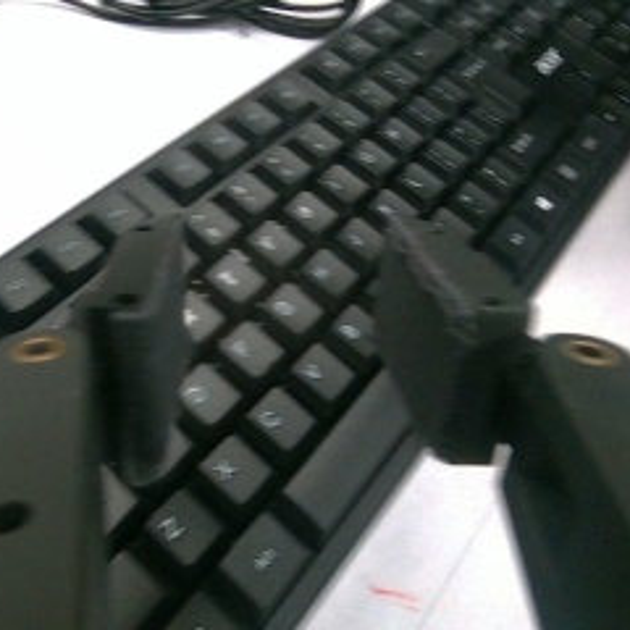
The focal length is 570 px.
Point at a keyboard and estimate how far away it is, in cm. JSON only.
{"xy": [463, 116], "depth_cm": 23.1}
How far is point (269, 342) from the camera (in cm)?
16.3
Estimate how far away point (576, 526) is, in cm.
6.3
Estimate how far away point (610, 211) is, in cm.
24.2
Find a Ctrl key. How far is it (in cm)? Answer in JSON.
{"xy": [261, 568], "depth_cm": 13.4}
